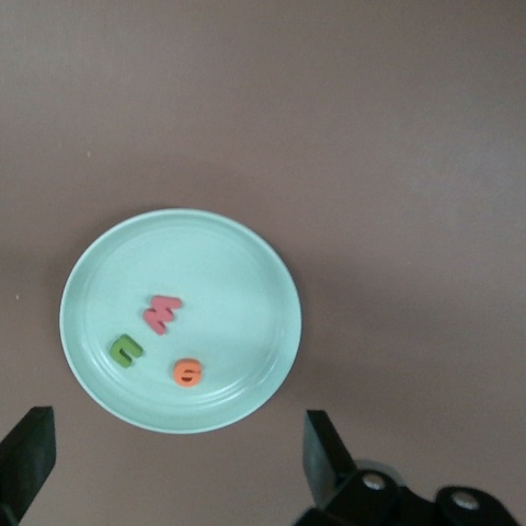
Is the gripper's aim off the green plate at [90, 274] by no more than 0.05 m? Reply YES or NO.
NO.
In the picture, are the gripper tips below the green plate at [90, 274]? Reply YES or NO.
YES.
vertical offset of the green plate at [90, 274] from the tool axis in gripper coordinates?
Up: 3.0 cm.
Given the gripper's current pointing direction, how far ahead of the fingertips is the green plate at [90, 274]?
19.0 cm.
